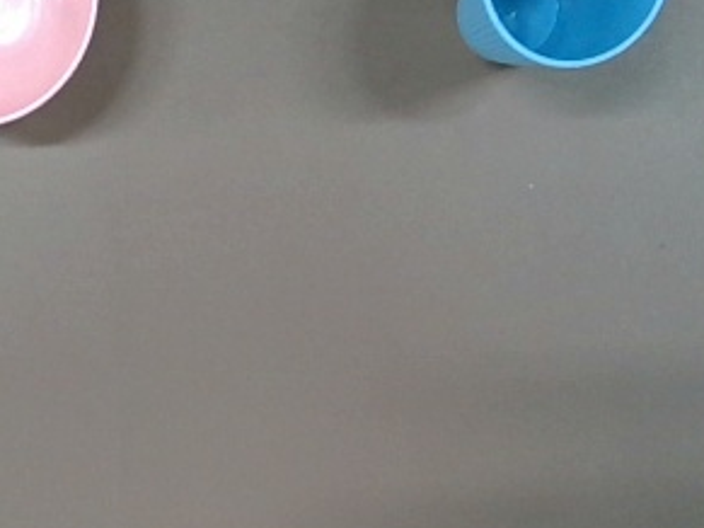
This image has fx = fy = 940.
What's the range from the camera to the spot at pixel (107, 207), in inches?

Close to 20.9 in.

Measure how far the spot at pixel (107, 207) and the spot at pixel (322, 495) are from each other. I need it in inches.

Just about 8.4 in.

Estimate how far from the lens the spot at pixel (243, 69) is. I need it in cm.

Estimated at 53.5 cm.

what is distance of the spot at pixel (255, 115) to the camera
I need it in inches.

The camera is 21.2 in from the spot at pixel (255, 115).

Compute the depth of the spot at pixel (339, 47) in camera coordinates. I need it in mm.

Close to 540 mm.

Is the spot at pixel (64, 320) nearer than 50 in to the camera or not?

yes

